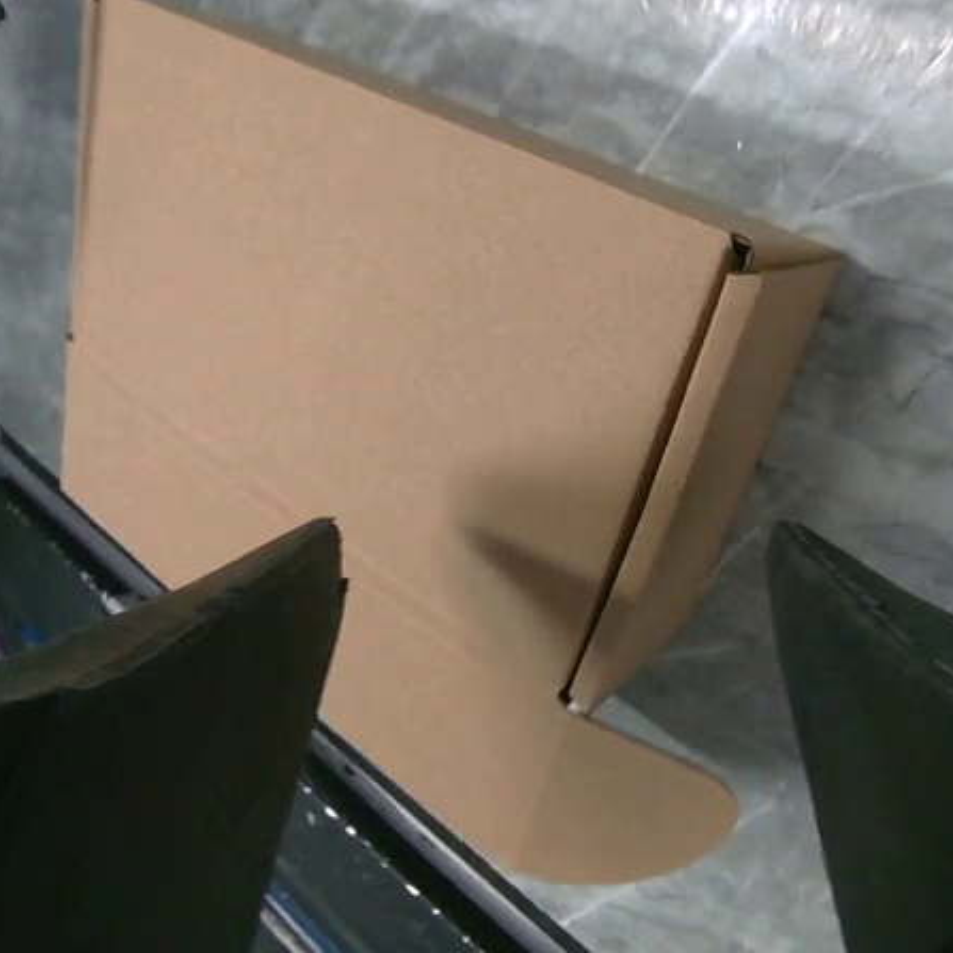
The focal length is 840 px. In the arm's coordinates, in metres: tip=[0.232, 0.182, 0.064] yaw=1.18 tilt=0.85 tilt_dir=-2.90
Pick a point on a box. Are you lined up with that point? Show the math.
Box: at (376, 308)
Going straight down, the gripper lands at: (562, 536)
Error right in the picture ≈ -0.044 m
Error up in the picture ≈ 0.039 m
Picture right, in the arm's axes = (cos(yaw), sin(yaw)) = (cos(1.18), sin(1.18)) = (0.381, 0.925)
Picture up, in the arm's axes = (-sin(yaw), cos(yaw)) = (-0.925, 0.381)
Move = error right * picture right + error up * picture up = -0.044 * (0.381, 0.925) + 0.039 * (-0.925, 0.381) = (-0.053, -0.026) m
New position = tip + move = (0.232, 0.182) + (-0.053, -0.026) = (0.179, 0.156) m
Distance to move = sqrt((-0.053)^2 + (-0.026)^2) = 0.059 m
Lined up (within 0.02 m)? 0.059 >= 0.02, so no
